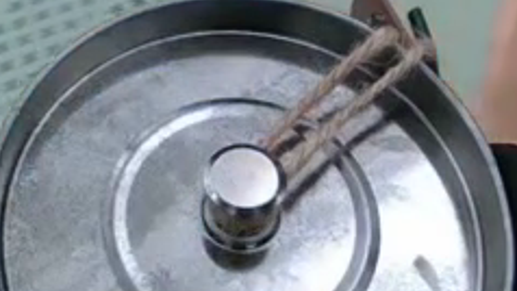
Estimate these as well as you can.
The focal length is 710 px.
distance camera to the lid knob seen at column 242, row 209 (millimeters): 97
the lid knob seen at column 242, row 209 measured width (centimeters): 1
